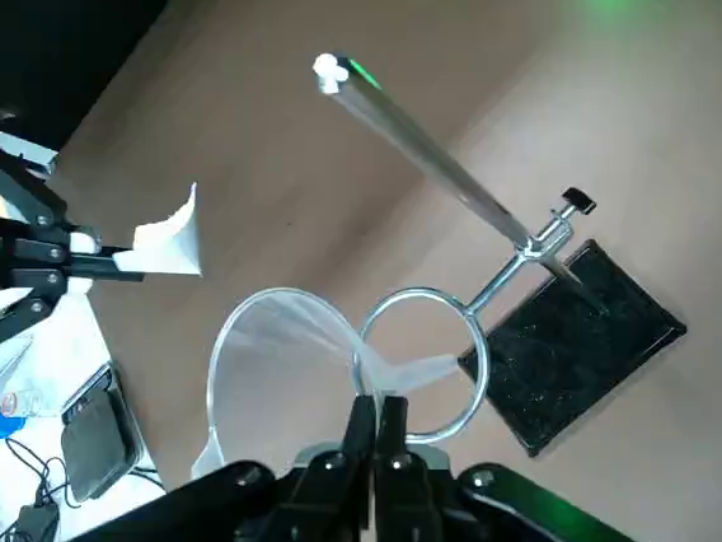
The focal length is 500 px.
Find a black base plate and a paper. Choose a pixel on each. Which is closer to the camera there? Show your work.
Black base plate: at (561, 354), depth: about 52.8 cm
Paper: at (165, 246), depth: about 35.3 cm
Comparison: 35.3 < 52.8
Closer to the camera: paper
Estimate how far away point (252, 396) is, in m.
0.21
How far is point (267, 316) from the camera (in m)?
0.21
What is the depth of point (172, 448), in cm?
77.5
